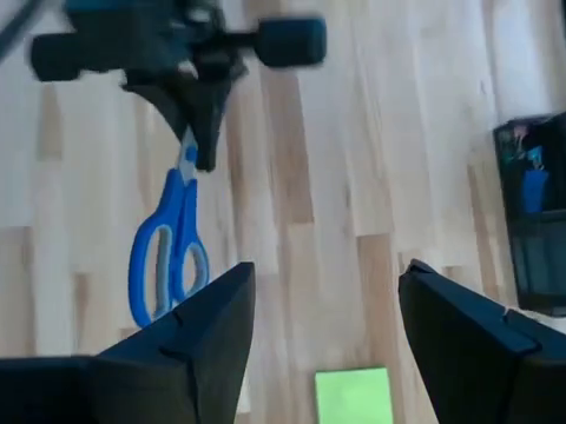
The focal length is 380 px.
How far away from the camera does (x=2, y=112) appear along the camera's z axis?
0.43 metres

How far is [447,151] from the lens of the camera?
0.41 m

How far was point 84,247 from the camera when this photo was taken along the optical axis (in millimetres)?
415

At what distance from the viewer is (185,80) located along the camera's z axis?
247 mm

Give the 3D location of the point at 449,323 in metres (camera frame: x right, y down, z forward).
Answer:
(0.034, 0.023, 0.077)

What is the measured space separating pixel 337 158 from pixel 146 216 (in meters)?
0.21

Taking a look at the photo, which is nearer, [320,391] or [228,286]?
[228,286]

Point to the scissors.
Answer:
(171, 253)

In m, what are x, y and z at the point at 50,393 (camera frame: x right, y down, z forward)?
(-0.021, 0.017, 0.036)

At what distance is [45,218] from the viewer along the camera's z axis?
1.371 feet

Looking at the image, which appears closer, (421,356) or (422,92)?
(421,356)

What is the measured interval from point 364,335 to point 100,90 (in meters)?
0.39

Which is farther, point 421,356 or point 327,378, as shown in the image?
point 327,378

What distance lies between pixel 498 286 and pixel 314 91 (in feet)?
0.95

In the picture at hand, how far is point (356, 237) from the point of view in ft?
1.34

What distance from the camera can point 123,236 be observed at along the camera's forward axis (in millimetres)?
415

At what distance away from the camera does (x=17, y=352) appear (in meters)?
0.41

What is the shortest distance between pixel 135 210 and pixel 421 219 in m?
0.31
